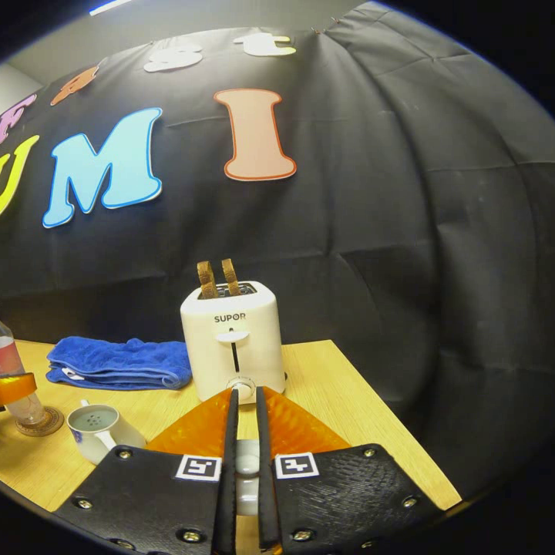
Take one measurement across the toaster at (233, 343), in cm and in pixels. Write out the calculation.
Actual span ≈ 11.4 cm
Opposite edges: (187, 349), (280, 337)
Span in pixels = sqrt((280 - 187)^2 + (349 - 337)^2) = 94 px
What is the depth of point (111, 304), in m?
0.502
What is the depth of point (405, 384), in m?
0.414
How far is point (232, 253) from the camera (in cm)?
50.4
